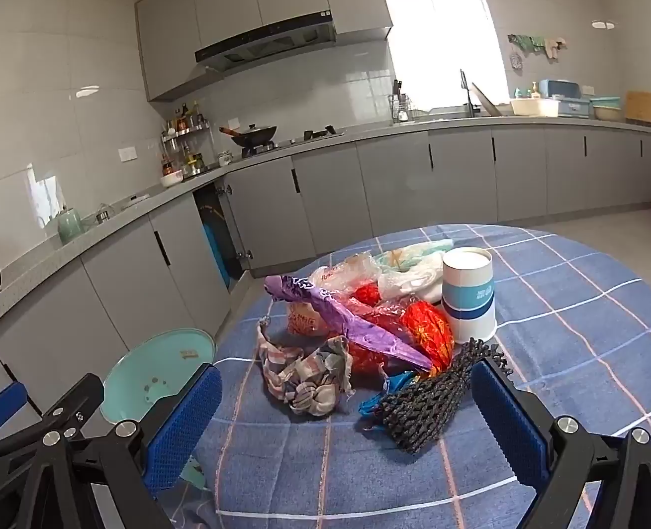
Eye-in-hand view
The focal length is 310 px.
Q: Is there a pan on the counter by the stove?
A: Yes, a dark pan sits there.
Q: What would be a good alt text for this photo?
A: Two gripper jaws in front of a round table with a pile of odds and ends, in a kitchen with grey cabinets.
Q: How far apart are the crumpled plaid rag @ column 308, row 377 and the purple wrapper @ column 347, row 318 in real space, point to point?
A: 0.066 metres
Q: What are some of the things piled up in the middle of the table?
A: Crumpled plastic bags and wrappers, a cloth, black mesh
